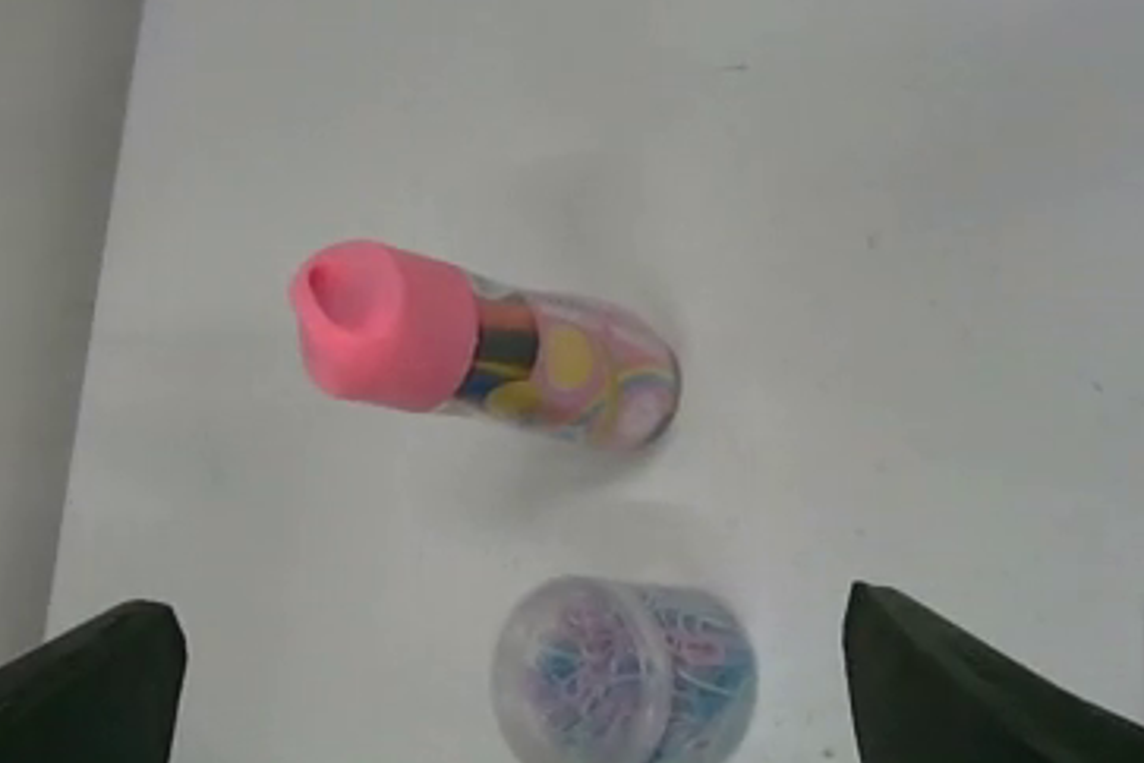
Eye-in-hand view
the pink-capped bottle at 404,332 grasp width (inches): 1.3
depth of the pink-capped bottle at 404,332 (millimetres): 311
